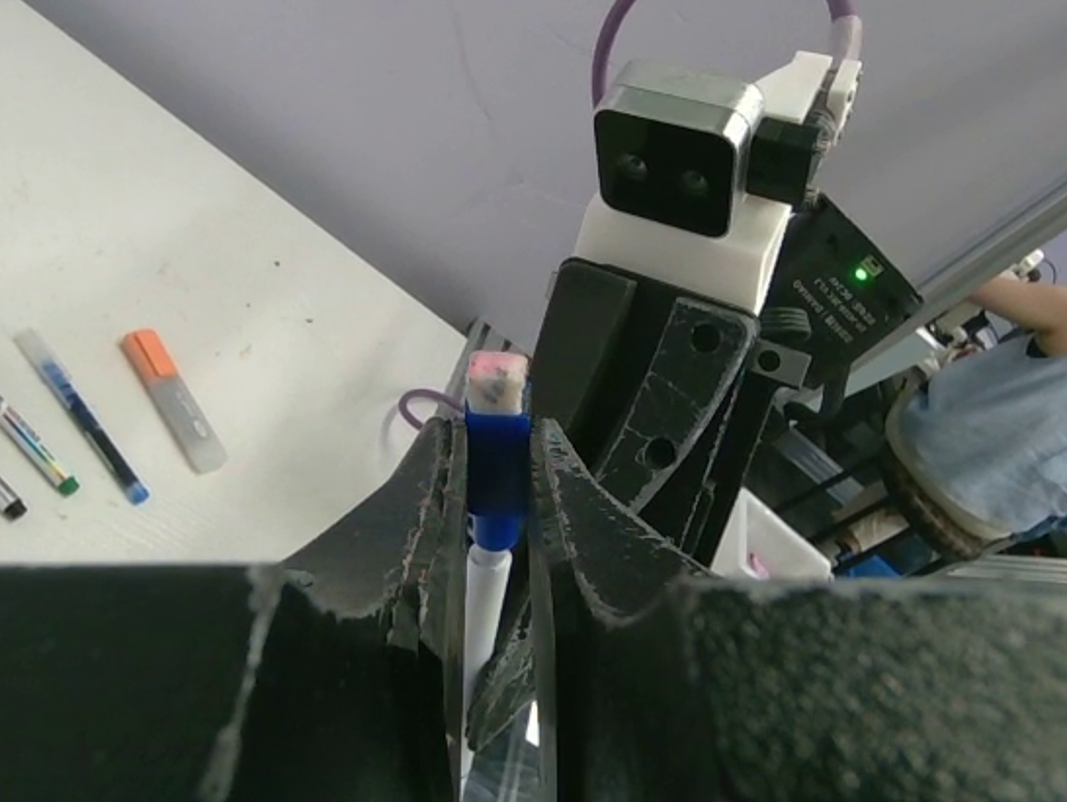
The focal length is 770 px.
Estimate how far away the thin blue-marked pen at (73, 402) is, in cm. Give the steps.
True span ≈ 14.3 cm
Opposite edges: (23, 332), (144, 501)
Span in the image = √((144 − 23)² + (501 − 332)²) = 208 px
Depth = focal length × true span / span in the image = 770 × 14.3 / 208 = 52.9 cm
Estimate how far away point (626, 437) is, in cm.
19.9
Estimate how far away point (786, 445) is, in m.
2.554
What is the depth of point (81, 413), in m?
0.497
